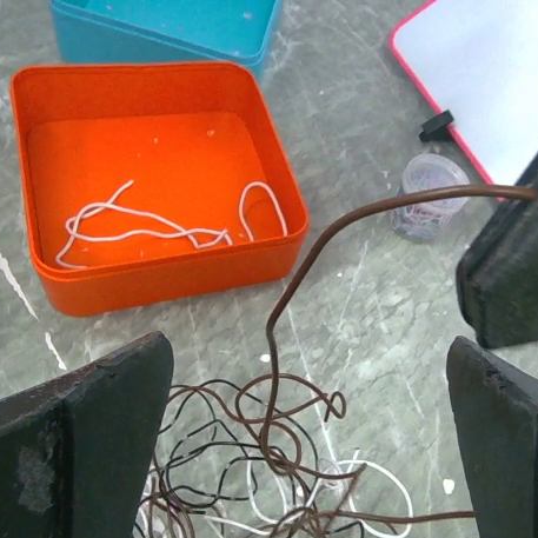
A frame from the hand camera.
If only the right half of the picture were blacked out, would the teal bin at <110, 30> be mostly blacked out too?
[1] no
[2] yes
[1]
In an unaltered print of this photo, which half, left or right, should you tell a friend to check for the part of the teal bin at <110, 30>?
[1] right
[2] left
[2]
